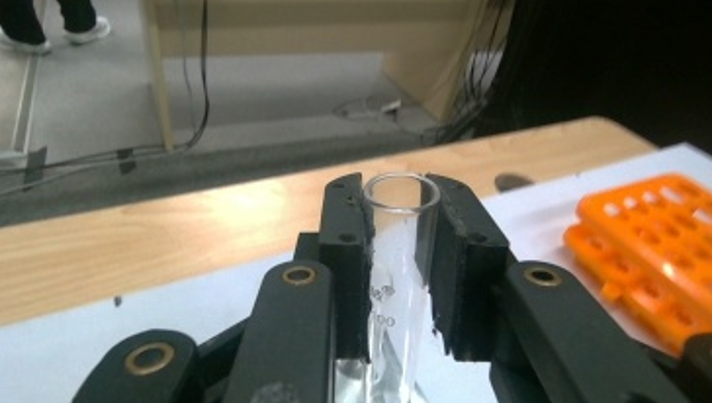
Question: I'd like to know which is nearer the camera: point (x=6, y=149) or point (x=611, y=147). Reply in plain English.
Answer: That's point (x=611, y=147).

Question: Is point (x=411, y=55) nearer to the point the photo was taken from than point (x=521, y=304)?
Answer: No

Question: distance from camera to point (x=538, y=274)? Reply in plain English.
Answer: About 3.0 inches from the camera.

